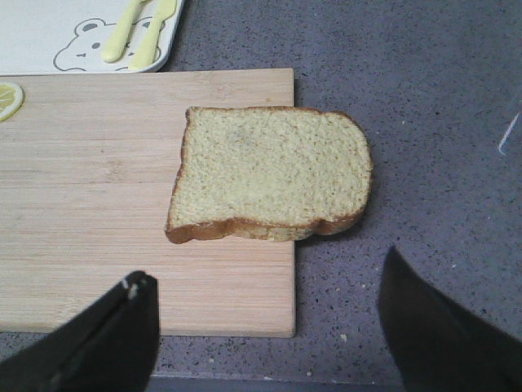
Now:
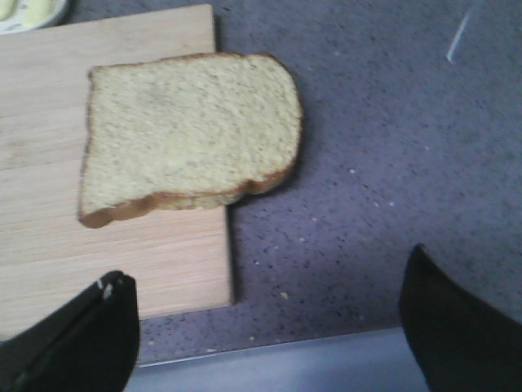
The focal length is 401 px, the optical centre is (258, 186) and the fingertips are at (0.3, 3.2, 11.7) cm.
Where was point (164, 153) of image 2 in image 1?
[246, 185]
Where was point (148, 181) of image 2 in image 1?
[229, 207]
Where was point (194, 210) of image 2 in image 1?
[266, 240]
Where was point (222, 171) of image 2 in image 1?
[296, 207]
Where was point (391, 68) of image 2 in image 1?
[454, 141]
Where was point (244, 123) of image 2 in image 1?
[319, 169]
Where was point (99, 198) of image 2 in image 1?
[186, 215]
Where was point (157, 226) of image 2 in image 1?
[231, 250]
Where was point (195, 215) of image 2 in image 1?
[266, 245]
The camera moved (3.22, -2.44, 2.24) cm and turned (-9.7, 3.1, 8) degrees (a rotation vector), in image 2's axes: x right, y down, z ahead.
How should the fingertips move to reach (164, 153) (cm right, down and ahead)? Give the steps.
Match in image 1: (246, 185)
Lens distortion: small
Corrected for the turn = (246, 185) rotated by (9.7, -3.1, -8) degrees = (219, 120)
Disparity in x = 219 − 164 = 55 px
Pixels from centre = 219 − 258 = -39 px
Depth = (focal length × move right − pixels from centre × move ahead) ÷ disparity = (401 × 3.22 − (-39) × 2.24) ÷ 55 = (1291.22 − (-87.36)) ÷ 55 = 1378.58 ÷ 55 = 25.1 cm
Right of the camera = (x − centre x) × depth ÷ focal length = (164 − 258) × 25.1 ÷ 401 = -5.9 cm
Down from the camera = (y − centre y) × depth ÷ focal length = (153 − 186) × 25.1 ÷ 401 = -2.1 cm
Offset = (right, down, depth) − fingertips = (-5.9, -2.1, 25.1) − (0.3, 3.2, 11.7) = (-6.2, -5.3, 13.4) cm
Is that point where the fingertips would close? no
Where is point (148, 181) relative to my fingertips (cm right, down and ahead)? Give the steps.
Match in image 1: (229, 207)
Lens distortion: small
Corrected for the turn = (229, 207) rotated by (9.7, -3.1, -8) degrees = (205, 144)
Disparity in x = 205 − 148 = 57 px
Pixels from centre = 205 − 258 = -53 px
Depth = (focal length × move right − pixels from centre × move ahead) ÷ disparity = (401 × 3.22 − (-53) × 2.24) ÷ 57 = (1291.22 − (-118.72)) ÷ 57 = 1409.94 ÷ 57 = 24.7 cm
Right of the camera = (x − centre x) × depth ÷ focal length = (148 − 258) × 24.7 ÷ 401 = -6.8 cm
Down from the camera = (y − centre y) × depth ÷ focal length = (181 − 186) × 24.7 ÷ 401 = -0.3 cm
Offset = (right, down, depth) − fingertips = (-6.8, -0.3, 24.7) − (0.3, 3.2, 11.7) = (-7.1, -3.5, 13.0) cm
Is that point where the fingertips would close? no
